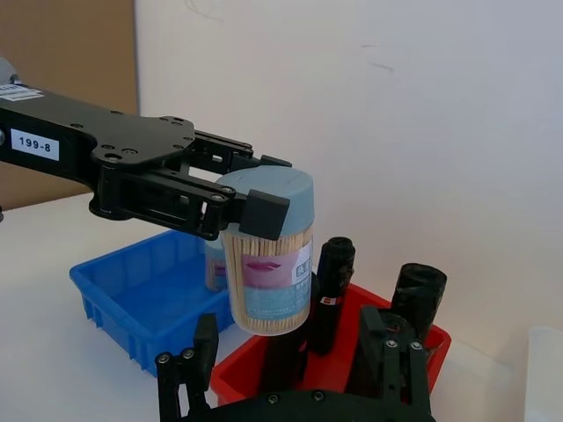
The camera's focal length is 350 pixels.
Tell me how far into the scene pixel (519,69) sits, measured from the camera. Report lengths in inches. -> 15.0
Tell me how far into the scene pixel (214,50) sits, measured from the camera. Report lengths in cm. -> 64.3
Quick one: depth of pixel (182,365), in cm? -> 13.8
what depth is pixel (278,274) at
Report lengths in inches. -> 6.6
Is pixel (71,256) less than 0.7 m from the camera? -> yes
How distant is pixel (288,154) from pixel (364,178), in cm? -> 14.6
